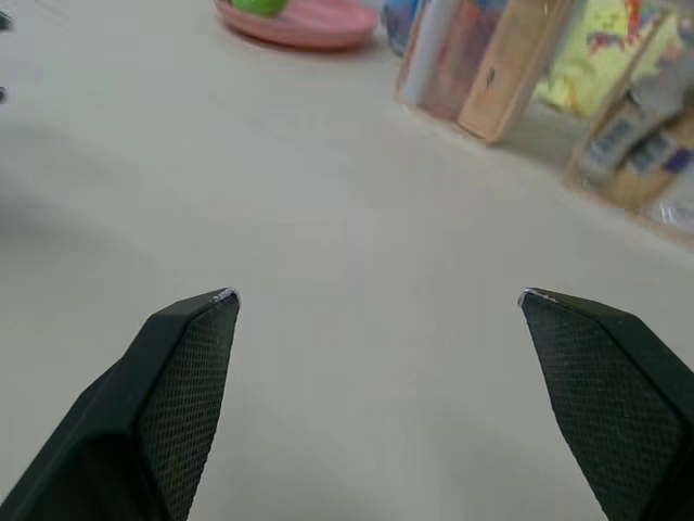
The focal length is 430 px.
Prompt: Between point [233, 42] and point [428, 111], what's closest to the camera?
Response: point [428, 111]

Prompt: which is nearer, point [187, 384] or point [449, 100]
Response: point [187, 384]

Prompt: Is point [628, 21] further away from the camera than point [686, 139]? Write 1 for yes and 0 for no.
Response: 1

Prompt: Find the distance between point [460, 121] and the camera. Report lengths in centimetres. Roughly is fine. Spell it out.
Response: thirty-eight centimetres

